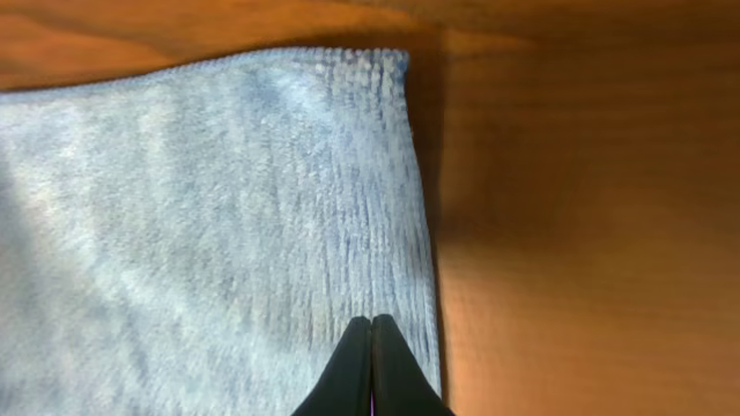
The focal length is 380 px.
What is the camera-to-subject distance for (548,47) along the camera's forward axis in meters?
0.100

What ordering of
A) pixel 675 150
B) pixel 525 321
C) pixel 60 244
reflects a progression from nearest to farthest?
pixel 675 150 < pixel 525 321 < pixel 60 244

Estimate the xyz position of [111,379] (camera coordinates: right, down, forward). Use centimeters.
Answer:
(-10.8, 7.3, 15.7)

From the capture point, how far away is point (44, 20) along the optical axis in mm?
137

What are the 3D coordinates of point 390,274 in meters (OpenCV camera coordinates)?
(0.007, 0.020, 0.113)

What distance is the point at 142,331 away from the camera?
0.145m

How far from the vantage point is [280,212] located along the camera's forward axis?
11.9 cm

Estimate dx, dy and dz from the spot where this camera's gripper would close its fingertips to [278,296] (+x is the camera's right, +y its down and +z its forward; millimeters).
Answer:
(-29, -5, 30)

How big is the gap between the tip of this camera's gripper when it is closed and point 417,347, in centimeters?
3.2

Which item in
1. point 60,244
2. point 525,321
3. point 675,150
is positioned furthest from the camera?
point 60,244

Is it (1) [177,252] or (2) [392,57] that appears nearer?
(2) [392,57]

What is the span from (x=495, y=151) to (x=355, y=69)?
0.047 m

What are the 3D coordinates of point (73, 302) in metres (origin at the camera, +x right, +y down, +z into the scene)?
(-0.120, 0.039, 0.152)

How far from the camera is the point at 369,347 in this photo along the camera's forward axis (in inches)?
3.30

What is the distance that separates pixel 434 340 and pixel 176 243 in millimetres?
95

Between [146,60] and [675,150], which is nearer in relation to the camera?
[675,150]

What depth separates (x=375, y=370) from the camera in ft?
0.229

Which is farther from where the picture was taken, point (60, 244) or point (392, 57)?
point (60, 244)

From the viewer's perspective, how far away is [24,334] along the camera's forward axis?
16.7 cm

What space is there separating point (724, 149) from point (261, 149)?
0.415 ft

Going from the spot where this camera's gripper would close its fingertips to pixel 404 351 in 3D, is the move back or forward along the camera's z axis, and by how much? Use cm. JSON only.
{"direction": "back", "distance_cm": 2.1}

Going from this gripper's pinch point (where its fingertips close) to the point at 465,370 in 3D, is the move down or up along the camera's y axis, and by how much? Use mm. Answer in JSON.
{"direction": "down", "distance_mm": 21}

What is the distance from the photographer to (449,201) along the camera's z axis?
11.6cm

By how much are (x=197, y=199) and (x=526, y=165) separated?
10.6 centimetres

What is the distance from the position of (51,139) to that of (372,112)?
0.128 m

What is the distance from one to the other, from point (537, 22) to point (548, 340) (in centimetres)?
9.4

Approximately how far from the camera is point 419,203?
0.108 metres
